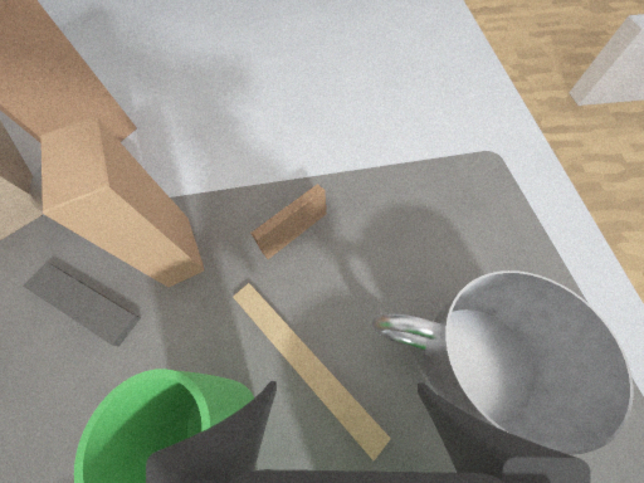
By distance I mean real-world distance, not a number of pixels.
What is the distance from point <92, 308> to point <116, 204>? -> 5.0 inches
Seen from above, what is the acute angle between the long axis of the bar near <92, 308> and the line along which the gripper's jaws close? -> 26 deg
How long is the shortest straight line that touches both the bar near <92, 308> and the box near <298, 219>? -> 4.3 inches
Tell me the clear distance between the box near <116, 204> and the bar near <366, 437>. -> 1.5 inches
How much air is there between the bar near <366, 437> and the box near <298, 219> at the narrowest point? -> 1.0 inches
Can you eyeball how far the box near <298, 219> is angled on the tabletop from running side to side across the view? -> 41 deg
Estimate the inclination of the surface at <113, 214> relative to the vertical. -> 0 deg
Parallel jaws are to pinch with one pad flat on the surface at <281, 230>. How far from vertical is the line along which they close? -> 89 deg
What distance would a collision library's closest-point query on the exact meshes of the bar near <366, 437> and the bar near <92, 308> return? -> 3.0 inches
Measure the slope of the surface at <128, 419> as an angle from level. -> 90 deg
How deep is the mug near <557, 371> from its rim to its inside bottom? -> 2.5 inches
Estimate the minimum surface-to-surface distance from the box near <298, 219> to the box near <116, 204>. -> 2.0 inches
